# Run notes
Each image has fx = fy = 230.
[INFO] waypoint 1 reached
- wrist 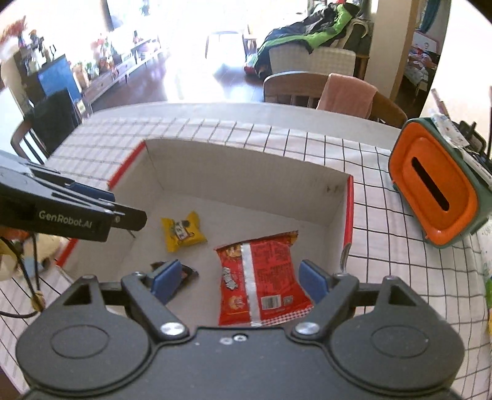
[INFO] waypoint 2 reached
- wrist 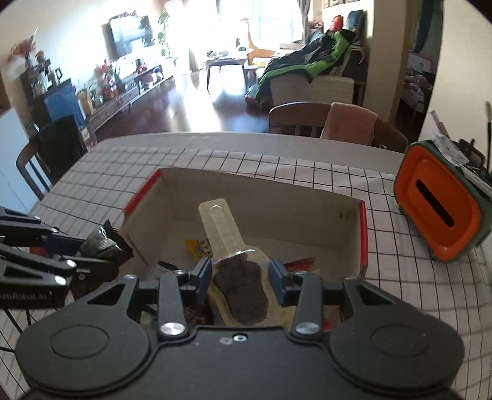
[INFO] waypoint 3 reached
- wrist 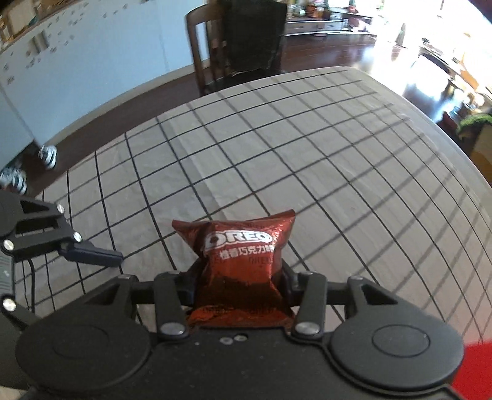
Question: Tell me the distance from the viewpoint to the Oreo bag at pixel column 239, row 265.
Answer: 4.0 inches

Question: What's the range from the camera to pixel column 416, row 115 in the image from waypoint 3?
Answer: 11.5 inches

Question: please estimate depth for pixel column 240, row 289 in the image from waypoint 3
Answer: 3.9 inches

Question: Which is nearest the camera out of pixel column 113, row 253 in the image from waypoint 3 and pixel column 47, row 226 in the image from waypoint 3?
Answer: pixel column 47, row 226 in the image from waypoint 3

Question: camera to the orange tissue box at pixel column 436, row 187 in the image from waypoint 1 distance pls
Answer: 9.8 inches

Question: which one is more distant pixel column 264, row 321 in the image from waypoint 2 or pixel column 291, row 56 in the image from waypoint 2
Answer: pixel column 291, row 56 in the image from waypoint 2

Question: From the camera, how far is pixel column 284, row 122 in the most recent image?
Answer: 10.5 inches

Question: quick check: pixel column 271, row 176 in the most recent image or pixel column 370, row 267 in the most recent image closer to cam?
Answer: pixel column 370, row 267 in the most recent image

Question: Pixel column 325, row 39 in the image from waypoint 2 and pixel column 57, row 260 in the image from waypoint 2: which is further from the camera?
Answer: pixel column 325, row 39 in the image from waypoint 2

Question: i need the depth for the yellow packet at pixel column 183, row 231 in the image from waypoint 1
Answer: 12.0 inches

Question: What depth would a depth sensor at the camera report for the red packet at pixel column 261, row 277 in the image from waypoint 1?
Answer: 9.2 inches

